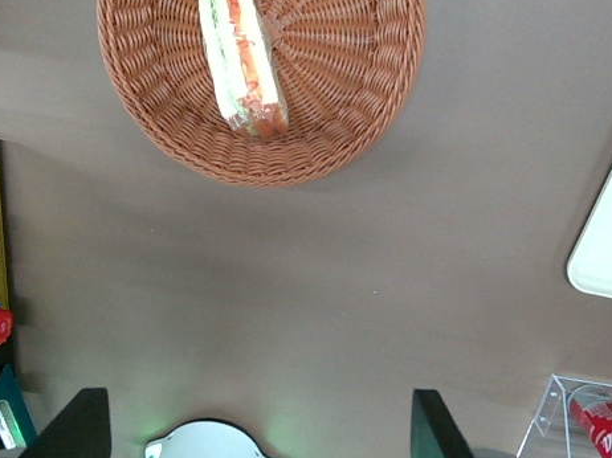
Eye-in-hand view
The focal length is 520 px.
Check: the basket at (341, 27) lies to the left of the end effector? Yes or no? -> no
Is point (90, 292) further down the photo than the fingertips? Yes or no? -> No.
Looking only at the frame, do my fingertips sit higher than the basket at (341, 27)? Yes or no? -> No.
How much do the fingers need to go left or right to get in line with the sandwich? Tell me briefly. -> Something like 35 mm left.
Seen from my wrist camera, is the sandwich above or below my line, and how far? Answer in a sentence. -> Nudge it 153 mm up.
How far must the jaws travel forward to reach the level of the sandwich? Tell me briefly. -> Around 289 mm to go.
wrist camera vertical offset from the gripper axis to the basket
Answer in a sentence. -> That's 192 mm up, gripper frame.
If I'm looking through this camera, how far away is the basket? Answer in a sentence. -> The camera is 496 mm from the basket.
